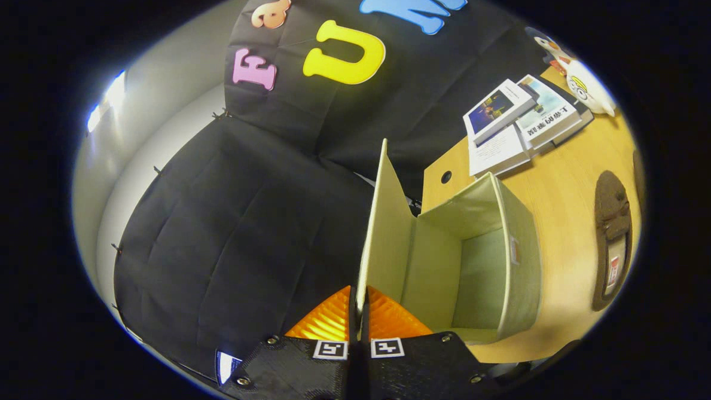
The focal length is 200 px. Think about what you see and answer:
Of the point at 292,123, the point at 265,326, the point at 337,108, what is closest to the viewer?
the point at 265,326

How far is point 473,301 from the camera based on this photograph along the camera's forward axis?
0.29 meters

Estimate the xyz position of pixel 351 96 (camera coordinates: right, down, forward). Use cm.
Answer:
(-1.7, -49.7, 71.6)

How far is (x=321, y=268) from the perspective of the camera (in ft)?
2.56

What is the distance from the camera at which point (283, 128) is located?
3.187ft

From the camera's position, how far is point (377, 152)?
36.87 inches

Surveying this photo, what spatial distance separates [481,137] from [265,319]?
1005 mm

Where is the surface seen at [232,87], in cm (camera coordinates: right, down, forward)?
(-69.7, -74.7, 76.8)

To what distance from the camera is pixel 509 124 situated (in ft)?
1.09

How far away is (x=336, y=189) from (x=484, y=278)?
0.80 m

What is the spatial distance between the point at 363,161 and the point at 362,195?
0.670ft

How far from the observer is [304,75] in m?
0.67

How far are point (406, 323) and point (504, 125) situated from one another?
0.51 metres

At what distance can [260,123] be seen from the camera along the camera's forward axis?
38.20 inches

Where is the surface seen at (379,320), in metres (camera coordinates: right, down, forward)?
(0.013, 0.074, 0.087)

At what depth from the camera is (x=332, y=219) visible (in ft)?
2.95

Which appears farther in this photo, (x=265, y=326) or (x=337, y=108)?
(x=337, y=108)

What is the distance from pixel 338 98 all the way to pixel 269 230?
71.1 centimetres

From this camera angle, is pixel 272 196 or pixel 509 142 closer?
pixel 509 142

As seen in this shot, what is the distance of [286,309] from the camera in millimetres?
627

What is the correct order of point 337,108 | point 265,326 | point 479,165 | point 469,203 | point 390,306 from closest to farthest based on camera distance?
point 390,306, point 469,203, point 479,165, point 265,326, point 337,108

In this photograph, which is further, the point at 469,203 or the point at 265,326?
the point at 265,326

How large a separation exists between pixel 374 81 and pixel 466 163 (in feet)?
1.61
